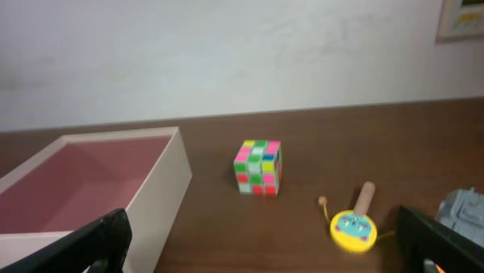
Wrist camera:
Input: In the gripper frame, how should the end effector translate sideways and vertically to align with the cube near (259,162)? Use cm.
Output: Right by 0.3 centimetres, then down by 12.0 centimetres.
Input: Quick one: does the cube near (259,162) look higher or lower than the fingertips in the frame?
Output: Higher.
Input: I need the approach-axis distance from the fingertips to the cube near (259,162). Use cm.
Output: 23.1 centimetres.
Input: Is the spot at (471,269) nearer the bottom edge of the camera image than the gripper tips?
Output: Yes.
